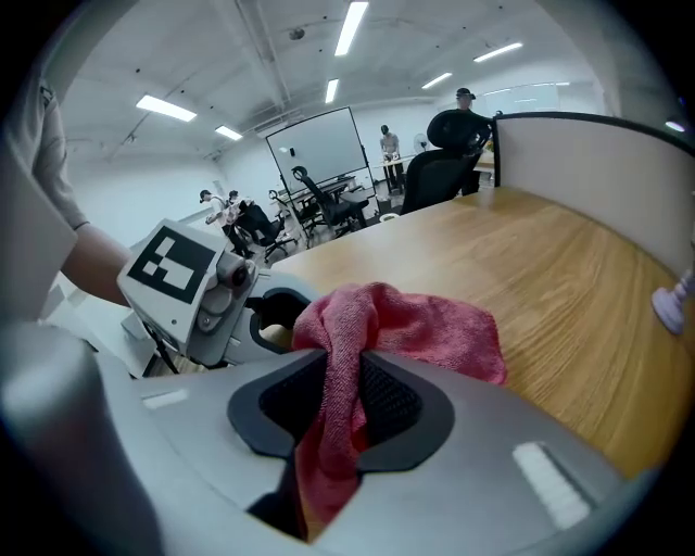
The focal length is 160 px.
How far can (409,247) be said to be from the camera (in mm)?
294

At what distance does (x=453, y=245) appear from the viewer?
0.255 metres

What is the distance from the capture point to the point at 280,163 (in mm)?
1917

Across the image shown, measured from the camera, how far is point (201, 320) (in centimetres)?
10.8

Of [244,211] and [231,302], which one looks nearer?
[231,302]

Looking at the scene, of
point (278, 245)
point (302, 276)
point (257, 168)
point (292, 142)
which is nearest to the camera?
point (302, 276)

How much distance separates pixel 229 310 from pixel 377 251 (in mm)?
266

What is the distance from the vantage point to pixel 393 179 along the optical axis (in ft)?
12.472

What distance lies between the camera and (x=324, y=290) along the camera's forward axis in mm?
279

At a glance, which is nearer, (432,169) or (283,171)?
(432,169)

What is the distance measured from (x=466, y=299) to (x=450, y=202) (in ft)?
1.184

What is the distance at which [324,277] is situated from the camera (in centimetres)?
31.0

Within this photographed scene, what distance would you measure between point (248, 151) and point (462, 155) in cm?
592.6

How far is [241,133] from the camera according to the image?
3.045 meters

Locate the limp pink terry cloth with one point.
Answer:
(425, 327)

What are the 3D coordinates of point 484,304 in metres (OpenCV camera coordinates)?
(0.160, 0.038, 0.155)

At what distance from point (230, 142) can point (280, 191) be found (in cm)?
231.7

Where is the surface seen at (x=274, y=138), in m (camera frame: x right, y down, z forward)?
(-0.965, -1.786, 1.722)
